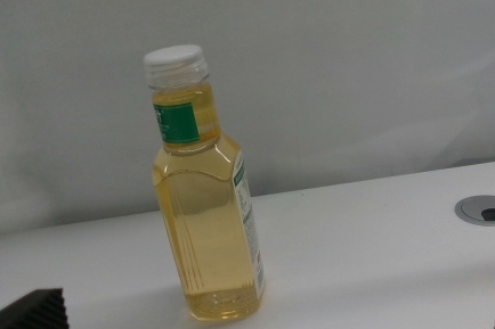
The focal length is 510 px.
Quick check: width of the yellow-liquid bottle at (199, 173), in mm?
60 mm.
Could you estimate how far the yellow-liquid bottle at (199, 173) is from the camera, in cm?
33.2 cm.
